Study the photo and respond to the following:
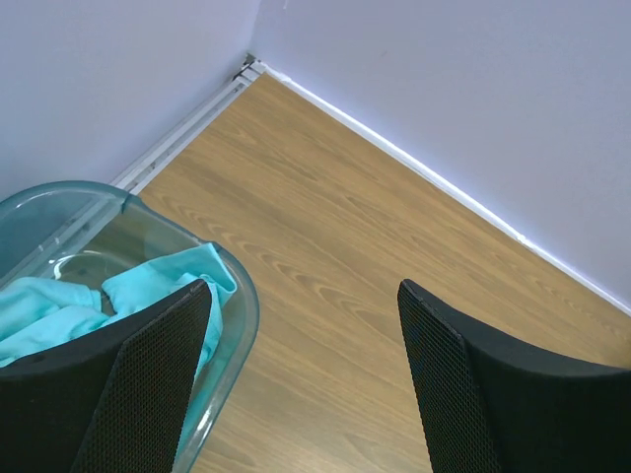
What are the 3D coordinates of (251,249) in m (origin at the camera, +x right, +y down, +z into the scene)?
(-0.084, 0.011, 0.493)

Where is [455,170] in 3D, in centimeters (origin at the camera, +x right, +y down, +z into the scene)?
(24.8, -12.7, 69.8)

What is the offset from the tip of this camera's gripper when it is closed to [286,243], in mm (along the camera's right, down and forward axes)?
(-36, -15, 368)

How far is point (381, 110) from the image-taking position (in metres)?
0.673

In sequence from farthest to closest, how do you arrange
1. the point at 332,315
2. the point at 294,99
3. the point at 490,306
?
the point at 294,99, the point at 490,306, the point at 332,315

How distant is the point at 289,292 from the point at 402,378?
0.596 feet

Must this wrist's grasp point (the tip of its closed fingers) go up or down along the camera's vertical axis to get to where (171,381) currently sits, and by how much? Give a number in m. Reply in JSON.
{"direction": "down", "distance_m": 0.022}

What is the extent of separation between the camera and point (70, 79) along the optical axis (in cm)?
32.6

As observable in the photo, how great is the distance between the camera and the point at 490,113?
1.979 ft

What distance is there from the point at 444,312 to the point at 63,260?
16.35 inches

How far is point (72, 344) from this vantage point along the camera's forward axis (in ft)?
0.286

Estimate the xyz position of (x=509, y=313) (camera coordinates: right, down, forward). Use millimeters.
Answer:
(308, 117, 618)

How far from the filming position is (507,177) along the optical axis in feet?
2.193

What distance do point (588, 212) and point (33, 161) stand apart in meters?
0.784

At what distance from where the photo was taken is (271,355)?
43.9cm

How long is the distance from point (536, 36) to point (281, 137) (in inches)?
14.93

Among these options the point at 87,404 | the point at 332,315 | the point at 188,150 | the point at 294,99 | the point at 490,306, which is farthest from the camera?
the point at 294,99

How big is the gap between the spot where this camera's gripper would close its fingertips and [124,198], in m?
0.305

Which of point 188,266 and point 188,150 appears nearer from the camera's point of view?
point 188,266

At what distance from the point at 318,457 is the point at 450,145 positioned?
20.72 inches

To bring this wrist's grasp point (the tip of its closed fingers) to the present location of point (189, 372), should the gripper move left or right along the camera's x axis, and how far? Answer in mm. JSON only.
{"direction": "left", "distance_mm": 36}

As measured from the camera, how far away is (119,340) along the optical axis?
8.8cm

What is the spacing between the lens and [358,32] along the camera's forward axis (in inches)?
23.40

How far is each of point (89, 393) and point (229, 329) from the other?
319mm

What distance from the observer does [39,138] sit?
1.087 feet

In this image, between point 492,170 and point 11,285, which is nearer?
point 11,285

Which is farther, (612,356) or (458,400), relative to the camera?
(612,356)
